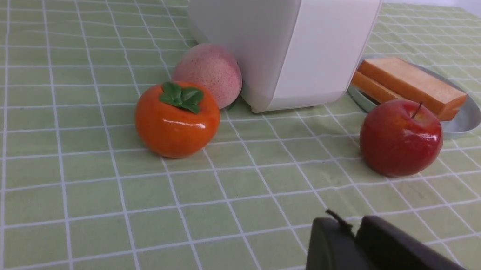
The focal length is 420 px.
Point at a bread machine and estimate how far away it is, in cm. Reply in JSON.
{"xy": [286, 38], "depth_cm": 41.1}
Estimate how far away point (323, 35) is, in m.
0.421
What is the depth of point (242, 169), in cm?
40.2
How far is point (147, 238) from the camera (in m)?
0.322
